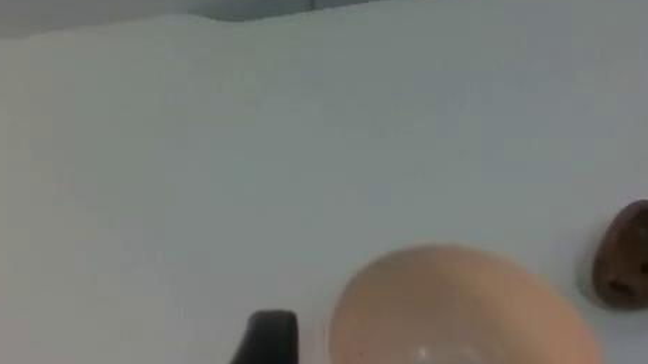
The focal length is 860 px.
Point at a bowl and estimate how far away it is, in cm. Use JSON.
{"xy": [452, 313], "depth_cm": 52.7}
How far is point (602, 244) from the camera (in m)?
0.587
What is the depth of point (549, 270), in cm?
59.3
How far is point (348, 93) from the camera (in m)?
0.730
